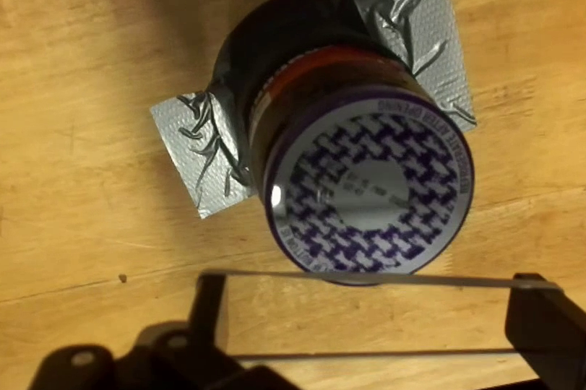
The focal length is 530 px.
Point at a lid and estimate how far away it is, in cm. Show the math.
Pixel: (368, 175)
Opposite edges: (265, 178), (473, 181)
Size in the image = sqrt((473 - 265)^2 + (181 - 178)^2) = 208 px
Real size ≈ 6.5 cm
Distance from the camera = focal length * real size / size in the image = 530 * 6.5 / 208 = 16.6 cm
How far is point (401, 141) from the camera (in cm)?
16.0
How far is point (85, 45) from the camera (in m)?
0.27
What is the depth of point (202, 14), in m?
0.27
